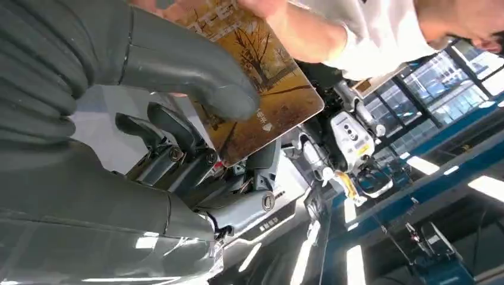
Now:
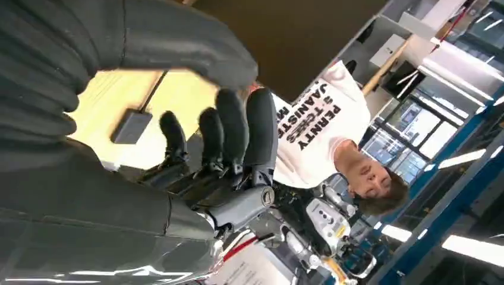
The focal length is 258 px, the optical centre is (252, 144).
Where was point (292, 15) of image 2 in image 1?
out of view
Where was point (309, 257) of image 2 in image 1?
[323, 169]
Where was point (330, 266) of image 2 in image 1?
[343, 181]
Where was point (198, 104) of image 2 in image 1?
out of view
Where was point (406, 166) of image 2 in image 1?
[457, 102]
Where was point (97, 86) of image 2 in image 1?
out of view
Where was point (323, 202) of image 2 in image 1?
[351, 117]
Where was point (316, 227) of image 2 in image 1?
[337, 141]
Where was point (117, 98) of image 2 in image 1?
out of view
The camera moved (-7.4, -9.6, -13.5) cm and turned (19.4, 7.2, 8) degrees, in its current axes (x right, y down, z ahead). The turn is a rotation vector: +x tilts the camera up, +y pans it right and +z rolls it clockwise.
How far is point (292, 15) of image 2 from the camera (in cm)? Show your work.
Same point in image 1: out of view, so can't triangulate
Depth by eye ≈ 31.1 cm
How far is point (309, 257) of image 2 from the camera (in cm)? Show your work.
Same point in image 1: (323, 169)
Lens distortion: small
Without the rotation = (323, 169) rotated by (-19.4, -7.2, -8) degrees = (303, 253)
Parallax in x = 303 − 309 = -6 px, too small to triangulate
Depth by eye ≈ 184.8 cm
